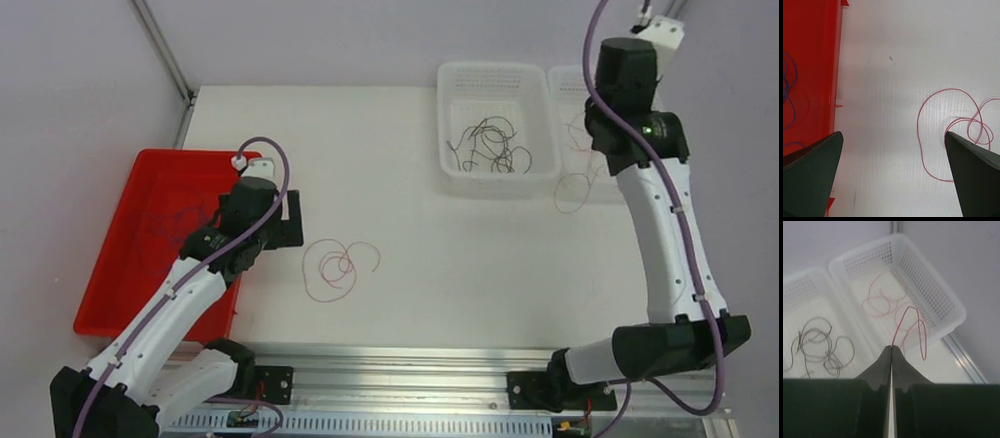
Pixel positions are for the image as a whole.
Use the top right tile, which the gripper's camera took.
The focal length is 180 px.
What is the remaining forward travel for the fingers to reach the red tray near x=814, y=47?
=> 0.169 meters
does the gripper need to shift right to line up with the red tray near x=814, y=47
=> No
